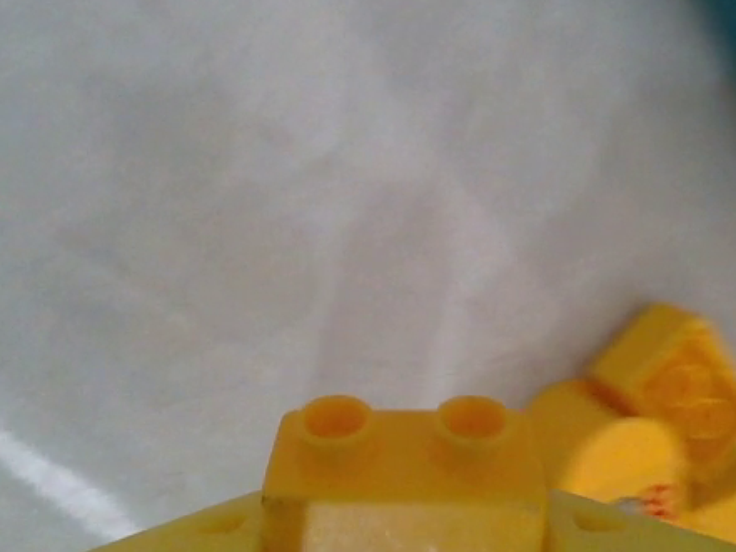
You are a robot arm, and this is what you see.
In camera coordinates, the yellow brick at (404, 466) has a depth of 7.9 cm.
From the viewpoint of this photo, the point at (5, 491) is 16.2 cm away.
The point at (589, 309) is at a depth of 19.8 cm.
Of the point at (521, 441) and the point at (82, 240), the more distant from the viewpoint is the point at (82, 240).
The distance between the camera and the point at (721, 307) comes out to 21.2 cm.
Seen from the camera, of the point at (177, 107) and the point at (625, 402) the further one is the point at (625, 402).
